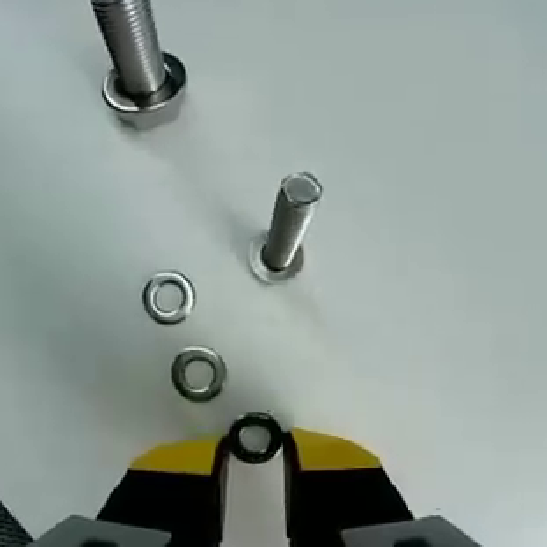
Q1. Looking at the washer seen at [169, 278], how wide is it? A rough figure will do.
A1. Around 2 centimetres.

